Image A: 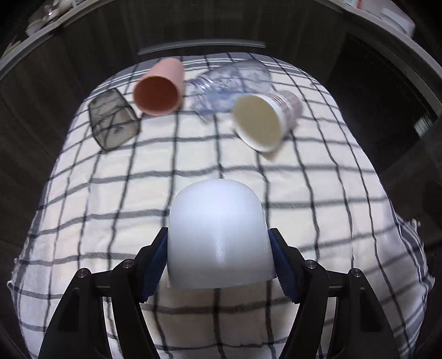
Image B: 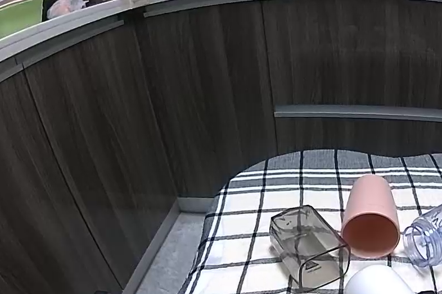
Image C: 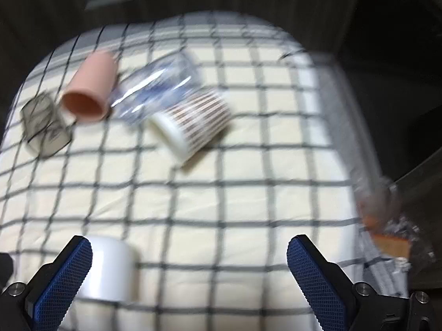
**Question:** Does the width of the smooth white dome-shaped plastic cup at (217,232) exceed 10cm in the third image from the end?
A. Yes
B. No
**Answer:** B. No

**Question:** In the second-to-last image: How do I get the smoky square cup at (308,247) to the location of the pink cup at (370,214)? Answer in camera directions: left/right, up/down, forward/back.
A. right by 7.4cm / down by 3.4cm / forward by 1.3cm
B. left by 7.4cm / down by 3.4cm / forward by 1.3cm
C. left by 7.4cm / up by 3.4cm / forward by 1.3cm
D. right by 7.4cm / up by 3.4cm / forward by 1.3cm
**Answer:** D. right by 7.4cm / up by 3.4cm / forward by 1.3cm

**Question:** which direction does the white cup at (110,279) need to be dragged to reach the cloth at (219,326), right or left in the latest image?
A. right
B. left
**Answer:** A. right

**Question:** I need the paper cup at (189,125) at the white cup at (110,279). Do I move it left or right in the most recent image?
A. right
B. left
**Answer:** B. left

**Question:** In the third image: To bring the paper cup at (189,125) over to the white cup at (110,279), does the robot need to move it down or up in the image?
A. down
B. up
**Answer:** A. down

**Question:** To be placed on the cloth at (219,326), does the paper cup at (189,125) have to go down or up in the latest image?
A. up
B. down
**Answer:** B. down

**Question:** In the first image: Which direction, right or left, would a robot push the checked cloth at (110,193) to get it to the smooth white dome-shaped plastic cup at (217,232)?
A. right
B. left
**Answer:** A. right

